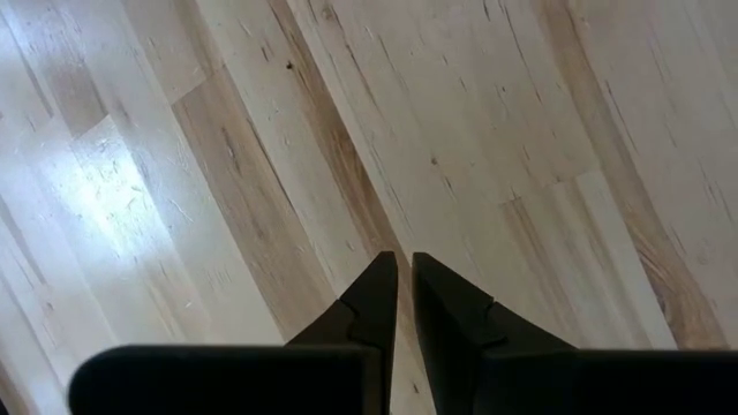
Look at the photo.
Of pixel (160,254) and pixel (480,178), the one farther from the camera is pixel (160,254).
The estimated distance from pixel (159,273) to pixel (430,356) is 21 cm.
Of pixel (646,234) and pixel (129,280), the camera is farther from pixel (129,280).
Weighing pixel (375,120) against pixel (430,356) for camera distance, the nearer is pixel (430,356).
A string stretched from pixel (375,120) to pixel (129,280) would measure 20 cm.
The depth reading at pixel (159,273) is 24 cm.
